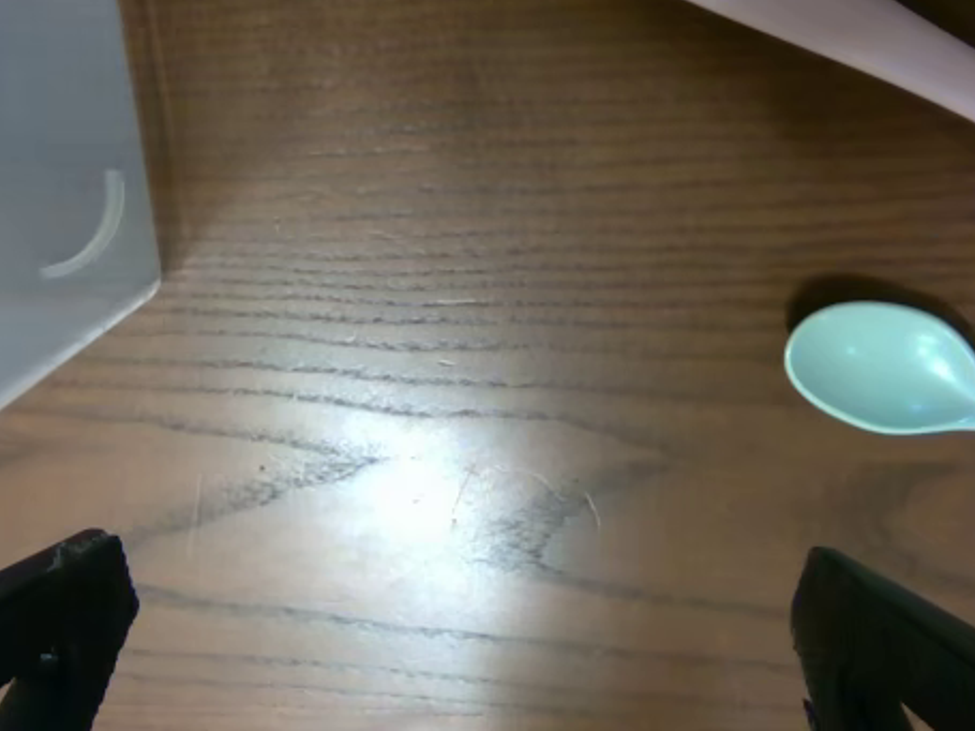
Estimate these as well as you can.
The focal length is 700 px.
The pink fork seen at [931, 56] lies ahead of the gripper tips, along the gripper axis, by nine centimetres.
Seen from the wrist camera, the pink fork seen at [931, 56] sits off the gripper axis vertically, at seven centimetres up.
Relative to my fingers, the pink fork seen at [931, 56] is on my right.
The approach-axis offset between the TCP and the mint spoon seen at [898, 374] is nine centimetres.
With respect to the fingers, the mint spoon seen at [898, 374] is located on the right.
